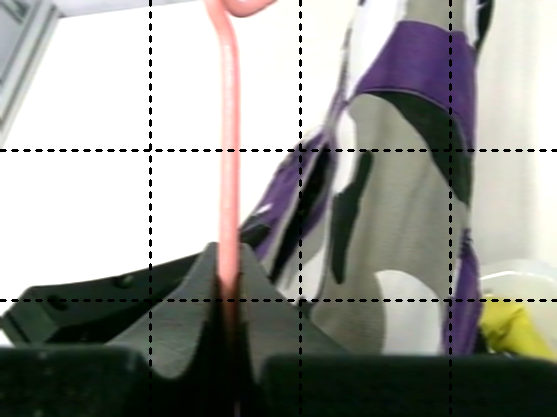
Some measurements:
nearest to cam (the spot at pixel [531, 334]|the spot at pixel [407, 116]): The spot at pixel [407, 116]
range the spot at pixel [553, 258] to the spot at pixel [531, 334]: 16.7 cm
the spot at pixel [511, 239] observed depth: 49.8 cm
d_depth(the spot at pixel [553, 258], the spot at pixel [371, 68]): 24.2 cm
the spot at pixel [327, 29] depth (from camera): 68.0 cm
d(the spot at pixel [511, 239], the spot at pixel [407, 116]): 32.5 cm
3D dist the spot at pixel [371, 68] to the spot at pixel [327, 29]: 47.5 cm
